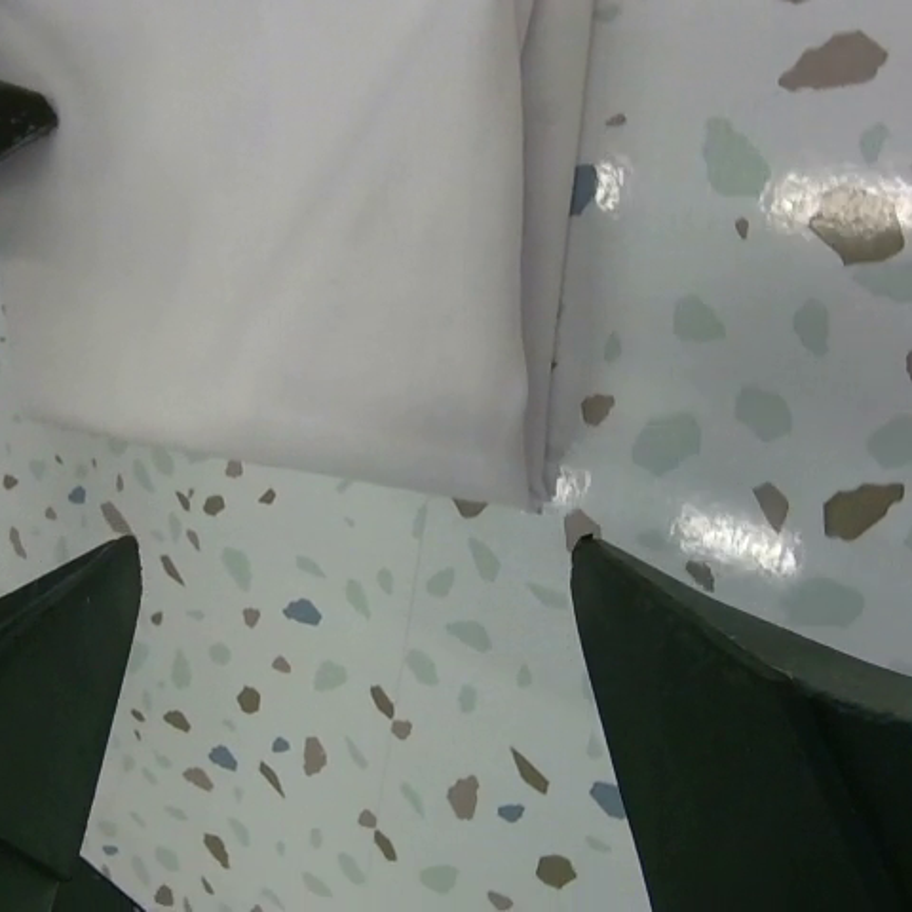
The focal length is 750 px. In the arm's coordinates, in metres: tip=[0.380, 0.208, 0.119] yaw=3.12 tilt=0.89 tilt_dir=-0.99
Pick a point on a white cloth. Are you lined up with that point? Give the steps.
White cloth: pixel (259, 242)
Spot straight below the gripper: (529, 483)
Gap right in the image ≈ -0.091 m
Gap up in the image ≈ 0.073 m
Image right, in the arm's axes = (cos(yaw), sin(yaw)) = (cos(3.12), sin(3.12)) = (-1.000, 0.022)
Image up, in the arm's axes = (-sin(yaw), cos(yaw)) = (-0.022, -1.000)
Move = gap right × image right + gap up × image up = -0.091 × (-1.000, 0.022) + 0.073 × (-0.022, -1.000) = (0.089, -0.075) m
New position = tip + move = (0.380, 0.208) + (0.089, -0.075) = (0.469, 0.133) m
Distance to move = √(0.089² + (-0.075)²) = 0.116 m
Lined up (within 0.02 m)? 0.116 ≥ 0.02, so no
